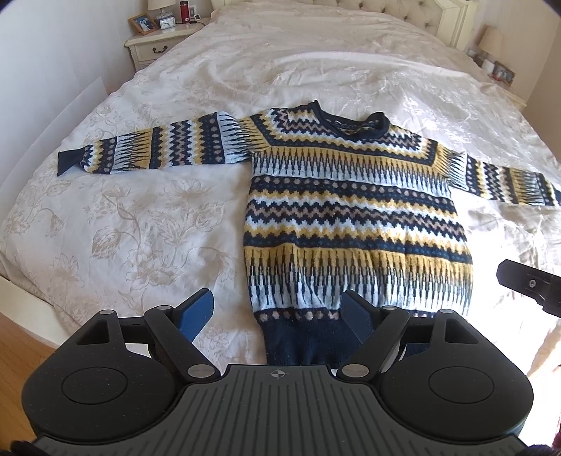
Need the farther of the surface at (262, 22) and the surface at (205, 125) from the camera. Reply in plain English.
The surface at (262, 22) is further.
What is the depth value of the surface at (254, 206), in mm? Reply in plain English.
Approximately 406 millimetres.
How far back from the lens is the surface at (72, 139), in mm? Reply in plain English.
Somewhere near 455 millimetres.
How far off is the surface at (353, 114) from whoever took this picture, in mm? Reply in plain English.
About 576 millimetres.
From where the camera is, is the surface at (283, 315) the more distant one compared to the surface at (380, 119)?
no
